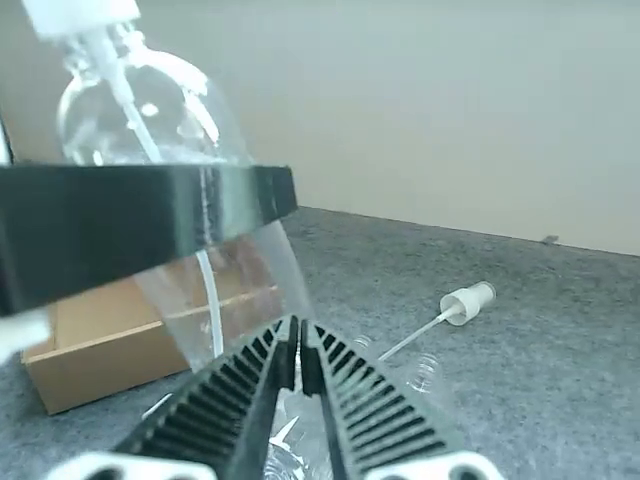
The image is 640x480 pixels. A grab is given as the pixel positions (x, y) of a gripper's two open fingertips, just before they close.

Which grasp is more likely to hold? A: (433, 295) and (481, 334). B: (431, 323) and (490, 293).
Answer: A

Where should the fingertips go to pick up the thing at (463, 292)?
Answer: [[438, 287], [509, 335]]

